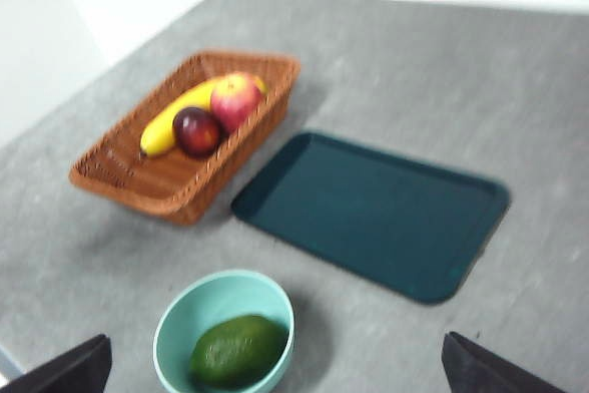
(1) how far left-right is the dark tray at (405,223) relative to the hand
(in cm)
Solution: 13.0 centimetres right, approximately.
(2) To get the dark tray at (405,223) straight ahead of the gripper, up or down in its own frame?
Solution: To aim directly at the dark tray at (405,223), the end effector must shift, in its own frame, down.
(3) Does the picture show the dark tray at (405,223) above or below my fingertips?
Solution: The dark tray at (405,223) appears above the fingertips in the picture.
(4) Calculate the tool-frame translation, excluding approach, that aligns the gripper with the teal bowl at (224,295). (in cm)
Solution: Move the gripper 4.9 centimetres left and 12.9 centimetres down.
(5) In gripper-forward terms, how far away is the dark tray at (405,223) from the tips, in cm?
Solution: Still 32.8 centimetres.
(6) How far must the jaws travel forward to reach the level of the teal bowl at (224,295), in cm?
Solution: The teal bowl at (224,295) is 27.0 centimetres ahead.
